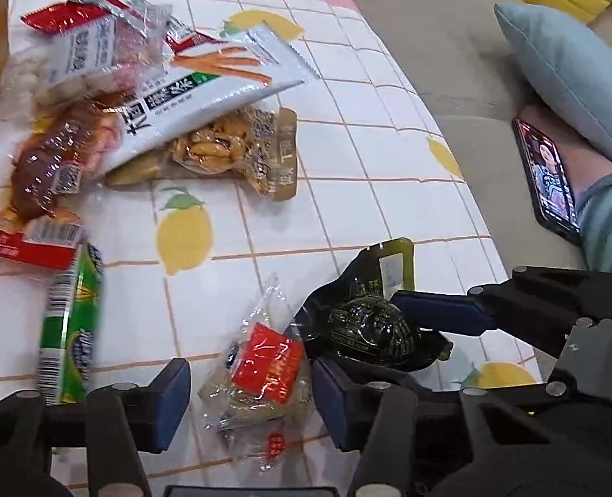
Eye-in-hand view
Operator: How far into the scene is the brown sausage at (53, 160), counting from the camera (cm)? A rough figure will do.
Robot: 18 cm
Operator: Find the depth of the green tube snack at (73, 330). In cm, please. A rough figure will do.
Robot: 15 cm
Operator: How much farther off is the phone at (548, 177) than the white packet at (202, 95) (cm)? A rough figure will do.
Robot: 21 cm
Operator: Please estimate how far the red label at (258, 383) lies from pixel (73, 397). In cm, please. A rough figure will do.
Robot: 7 cm
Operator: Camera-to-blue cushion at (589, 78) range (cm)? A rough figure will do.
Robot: 39 cm
